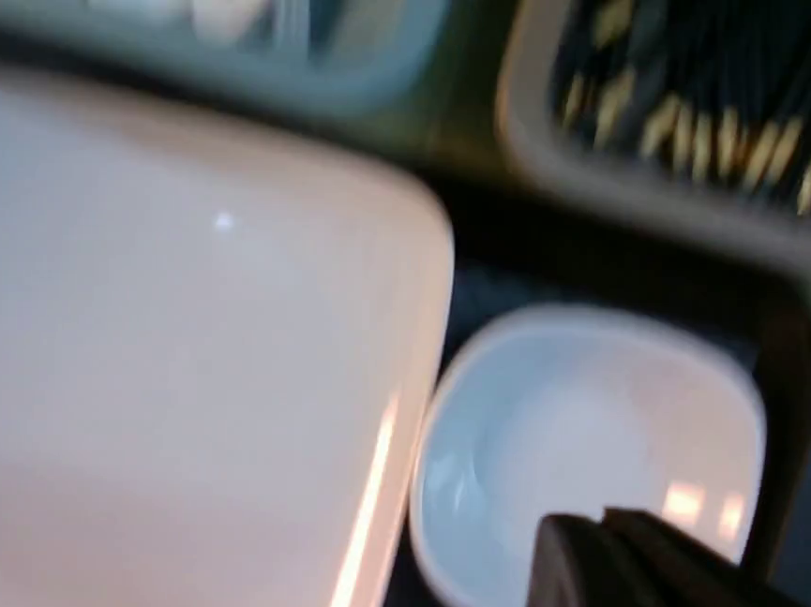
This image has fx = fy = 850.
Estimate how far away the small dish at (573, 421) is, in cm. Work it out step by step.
True span ≈ 11.9 cm
Edge pixels: (422, 448), (757, 494)
Span in the image = √((757 − 422)² + (494 − 448)²) = 338 px
Depth = focal length × true span / span in the image = 850 × 11.9 / 338 = 29.9 cm
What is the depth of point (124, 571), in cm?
31.9
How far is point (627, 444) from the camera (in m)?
0.321
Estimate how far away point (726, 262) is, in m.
0.330
